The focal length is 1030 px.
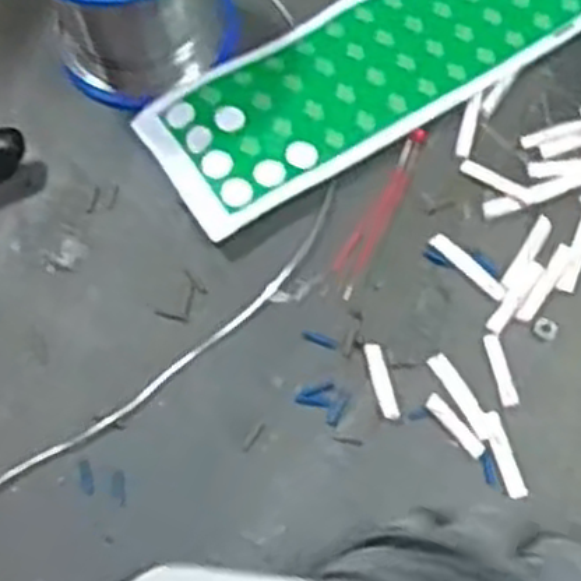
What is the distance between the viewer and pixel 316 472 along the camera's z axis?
12.57 inches

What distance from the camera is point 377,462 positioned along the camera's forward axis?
31.7 cm

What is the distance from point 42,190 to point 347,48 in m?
0.12

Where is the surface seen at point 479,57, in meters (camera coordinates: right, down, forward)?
(0.068, -0.084, 0.369)

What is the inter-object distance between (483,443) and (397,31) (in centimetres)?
15.5

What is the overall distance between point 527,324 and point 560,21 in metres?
0.12

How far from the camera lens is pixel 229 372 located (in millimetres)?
334

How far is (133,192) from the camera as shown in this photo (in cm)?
35.9

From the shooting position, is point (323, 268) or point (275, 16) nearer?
point (323, 268)

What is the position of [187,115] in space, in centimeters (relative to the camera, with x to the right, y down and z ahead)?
(-3.6, -6.2, 36.4)

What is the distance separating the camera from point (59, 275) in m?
0.35

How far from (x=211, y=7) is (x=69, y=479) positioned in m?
0.17

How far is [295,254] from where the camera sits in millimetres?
346

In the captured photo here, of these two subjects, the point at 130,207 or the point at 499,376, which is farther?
the point at 130,207

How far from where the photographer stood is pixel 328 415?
0.33 m

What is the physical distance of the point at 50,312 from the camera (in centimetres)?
34.7

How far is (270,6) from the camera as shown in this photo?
14.98 inches

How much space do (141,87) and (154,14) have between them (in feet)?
0.10

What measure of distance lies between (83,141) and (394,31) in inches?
4.69

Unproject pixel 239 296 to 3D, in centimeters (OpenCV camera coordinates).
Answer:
(-1.7, 0.2, 34.3)

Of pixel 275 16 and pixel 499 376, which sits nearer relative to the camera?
pixel 499 376
